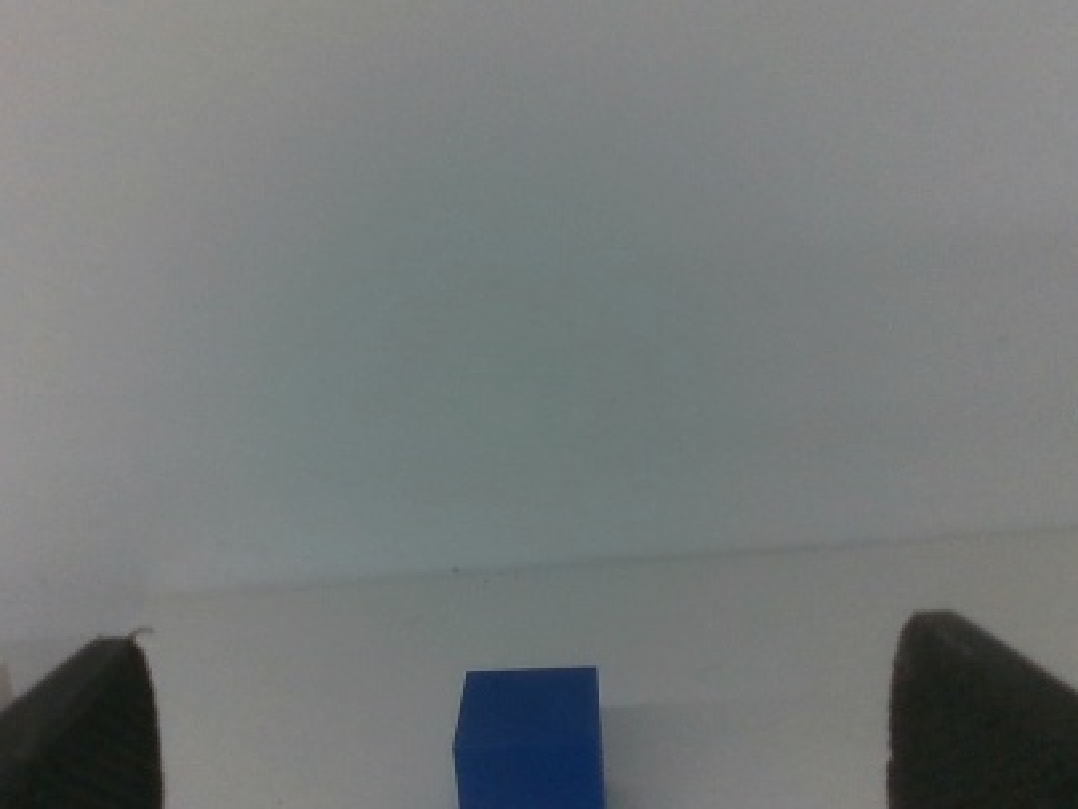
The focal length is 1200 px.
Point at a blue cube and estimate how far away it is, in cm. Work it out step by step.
Location: (528, 765)
Endpoints: (457, 772), (603, 766)
Size in pixels = √((603 - 457)² + (772 - 766)²) = 146 px
Physical size ≈ 5.0 cm
Depth = focal length × physical size / size in pixels = 1200 × 5.0 / 146 = 41.1 cm
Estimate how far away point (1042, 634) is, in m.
0.553
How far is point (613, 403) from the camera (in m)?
0.631
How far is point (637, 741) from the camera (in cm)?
50.2
